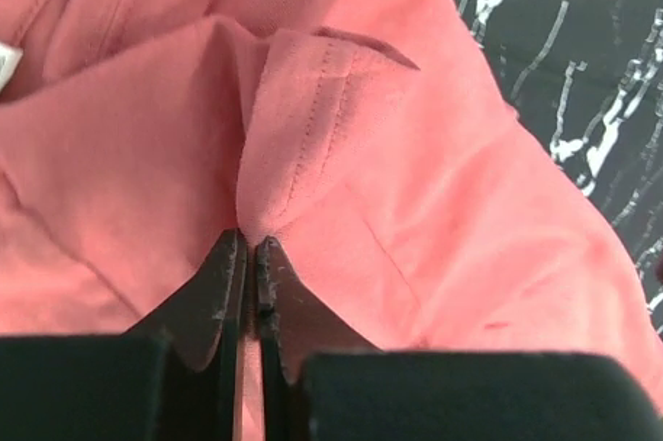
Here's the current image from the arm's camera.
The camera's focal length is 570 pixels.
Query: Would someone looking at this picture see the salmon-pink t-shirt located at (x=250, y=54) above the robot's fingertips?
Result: Yes.
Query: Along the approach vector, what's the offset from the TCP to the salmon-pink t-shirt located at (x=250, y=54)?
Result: About 0.041 m.
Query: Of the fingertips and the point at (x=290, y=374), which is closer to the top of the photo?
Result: The fingertips.
